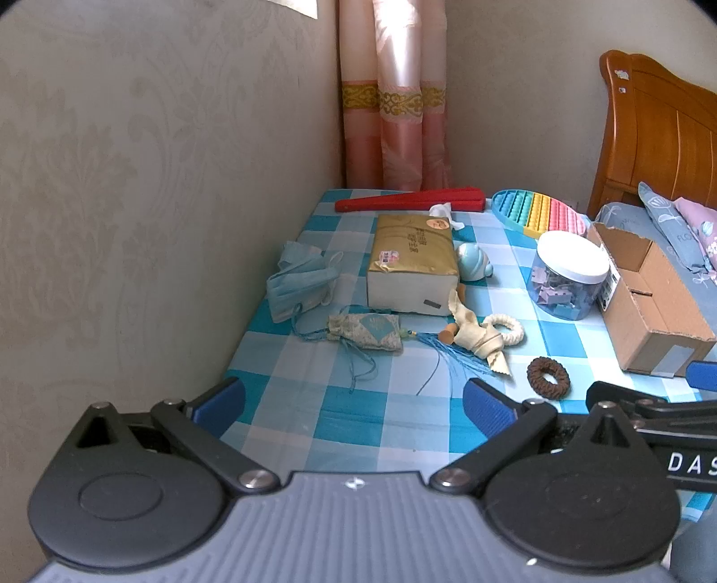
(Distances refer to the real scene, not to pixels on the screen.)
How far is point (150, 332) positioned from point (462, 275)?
347mm

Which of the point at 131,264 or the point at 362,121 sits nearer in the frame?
the point at 131,264

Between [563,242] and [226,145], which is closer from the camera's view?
[226,145]

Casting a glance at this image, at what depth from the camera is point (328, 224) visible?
0.552 m

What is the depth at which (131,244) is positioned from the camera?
0.183m

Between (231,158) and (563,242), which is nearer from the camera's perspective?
(231,158)

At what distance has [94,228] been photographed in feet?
0.488

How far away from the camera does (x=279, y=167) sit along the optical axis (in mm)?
419

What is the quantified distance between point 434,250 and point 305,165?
29.0 cm

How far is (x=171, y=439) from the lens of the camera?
0.074 m

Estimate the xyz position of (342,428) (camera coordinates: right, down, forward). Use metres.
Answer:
(-0.011, 0.108, 0.270)

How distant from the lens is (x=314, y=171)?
0.574 meters

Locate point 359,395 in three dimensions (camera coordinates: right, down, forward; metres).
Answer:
(0.003, 0.086, 0.296)

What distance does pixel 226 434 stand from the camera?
0.263 m

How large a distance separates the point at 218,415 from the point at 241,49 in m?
0.344

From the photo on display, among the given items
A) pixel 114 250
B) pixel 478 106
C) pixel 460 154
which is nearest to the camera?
pixel 114 250

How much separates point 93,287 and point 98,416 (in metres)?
0.122

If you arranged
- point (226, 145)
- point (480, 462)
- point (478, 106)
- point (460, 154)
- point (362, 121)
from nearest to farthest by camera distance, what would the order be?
point (480, 462)
point (226, 145)
point (362, 121)
point (478, 106)
point (460, 154)

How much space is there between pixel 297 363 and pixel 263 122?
28.0cm

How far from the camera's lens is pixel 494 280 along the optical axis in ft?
1.375

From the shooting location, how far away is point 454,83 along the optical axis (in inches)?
39.40

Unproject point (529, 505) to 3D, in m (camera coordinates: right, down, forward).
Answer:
(0.032, 0.037, 0.046)

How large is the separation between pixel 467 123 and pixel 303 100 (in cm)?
88.4
